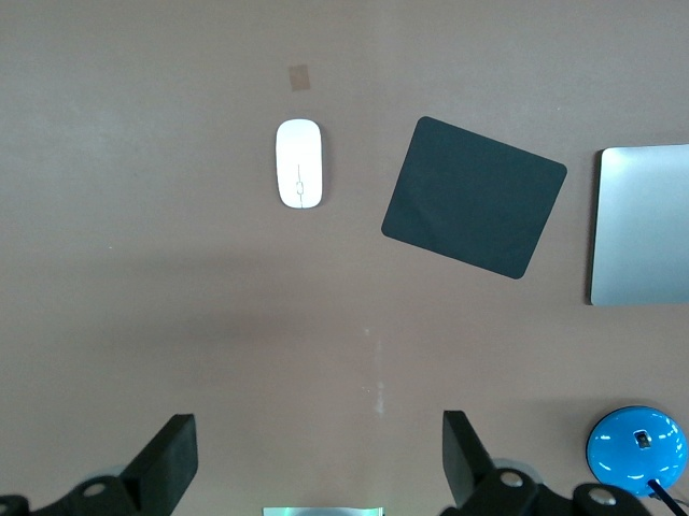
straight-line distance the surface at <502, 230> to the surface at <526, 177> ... 2.9 in
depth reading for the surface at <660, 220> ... 21.4 in
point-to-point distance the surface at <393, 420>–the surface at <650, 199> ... 18.3 in
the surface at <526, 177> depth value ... 21.4 in
